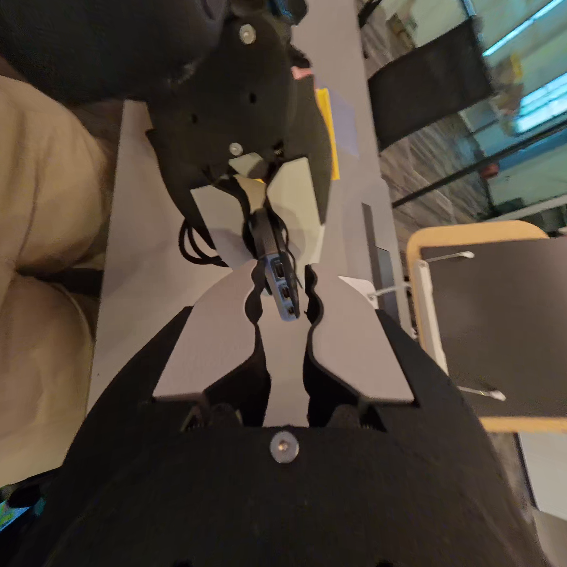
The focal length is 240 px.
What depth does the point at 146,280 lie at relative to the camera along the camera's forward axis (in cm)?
30.4

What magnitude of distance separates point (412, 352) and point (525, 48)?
737.3cm

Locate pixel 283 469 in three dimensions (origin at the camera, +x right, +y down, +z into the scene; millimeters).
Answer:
(0, 36, 46)

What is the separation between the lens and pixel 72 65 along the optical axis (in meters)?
0.042

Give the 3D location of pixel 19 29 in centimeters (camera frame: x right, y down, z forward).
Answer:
(-4.3, -4.1, 3.9)

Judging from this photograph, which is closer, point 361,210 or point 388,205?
point 361,210

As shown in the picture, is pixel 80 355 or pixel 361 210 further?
pixel 361 210

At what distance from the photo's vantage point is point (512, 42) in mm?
4287

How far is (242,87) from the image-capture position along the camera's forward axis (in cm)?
10.8

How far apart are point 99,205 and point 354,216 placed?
0.557m

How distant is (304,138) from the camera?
4.80 inches

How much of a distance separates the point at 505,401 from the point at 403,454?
478 mm

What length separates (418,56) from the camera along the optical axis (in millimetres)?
1113

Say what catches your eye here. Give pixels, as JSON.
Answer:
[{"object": "yellow strip", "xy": [334, 156]}]

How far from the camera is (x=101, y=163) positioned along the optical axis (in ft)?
1.091

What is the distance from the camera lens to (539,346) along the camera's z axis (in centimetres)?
38.4

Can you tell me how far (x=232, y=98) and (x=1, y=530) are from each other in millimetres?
950

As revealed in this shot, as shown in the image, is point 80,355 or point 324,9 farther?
point 324,9
